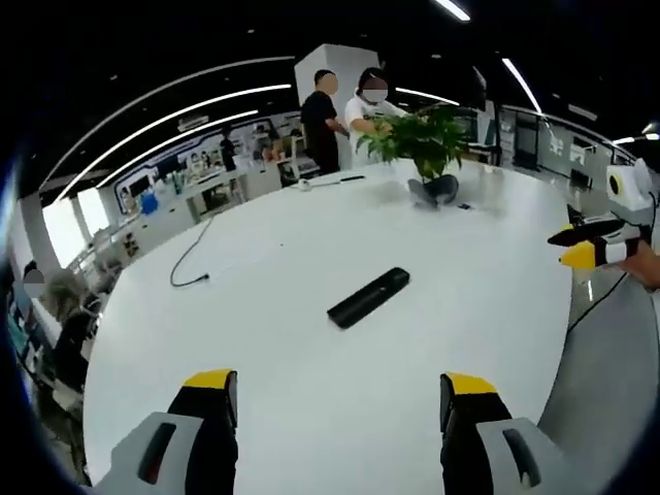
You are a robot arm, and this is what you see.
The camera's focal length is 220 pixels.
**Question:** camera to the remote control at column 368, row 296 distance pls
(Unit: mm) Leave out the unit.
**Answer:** 330

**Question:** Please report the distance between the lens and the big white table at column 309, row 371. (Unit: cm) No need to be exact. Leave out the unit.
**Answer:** 25

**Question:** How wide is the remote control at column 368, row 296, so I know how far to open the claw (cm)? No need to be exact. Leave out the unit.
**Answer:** 4

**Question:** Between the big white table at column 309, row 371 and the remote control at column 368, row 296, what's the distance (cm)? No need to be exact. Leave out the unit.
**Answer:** 14

